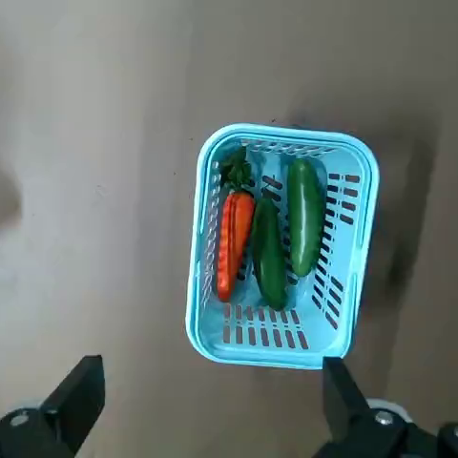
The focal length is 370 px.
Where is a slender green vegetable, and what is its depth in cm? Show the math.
Position in the image: (305, 199)
Edge pixels: (304, 159), (309, 272)
Size in the image = sqrt((309 - 304)^2 + (272 - 159)^2) = 113 px
Real size ≈ 16.0 cm
Depth = focal length * real size / size in the image = 370 * 16.0 / 113 = 52.4 cm
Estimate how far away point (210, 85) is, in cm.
52.5
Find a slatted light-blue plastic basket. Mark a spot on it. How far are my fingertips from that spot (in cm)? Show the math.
Where the fingertips would meet: pixel (215, 360), depth ≈ 15.6 cm
Slatted light-blue plastic basket: pixel (239, 331), depth ≈ 48.6 cm
Ahead = object depth - fingertip depth = 48.6 - 15.6 = 33.0 cm
Right of the fingertips ≈ 1.4 cm
Down from the fingertips ≈ 7.8 cm
Distance = sqrt(ahead^2 + right^2 + down^2) = sqrt(33.0^2 + 1.4^2 + 7.8^2) = 33.9 cm
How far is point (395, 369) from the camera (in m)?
0.611
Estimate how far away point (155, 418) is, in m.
0.620
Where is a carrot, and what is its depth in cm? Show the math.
Position in the image: (238, 212)
Edge pixels: (222, 299), (241, 191)
Size in the image = sqrt((241 - 222)^2 + (299 - 191)^2) = 110 px
Real size ≈ 16.4 cm
Depth = focal length * real size / size in the image = 370 * 16.4 / 110 = 55.2 cm
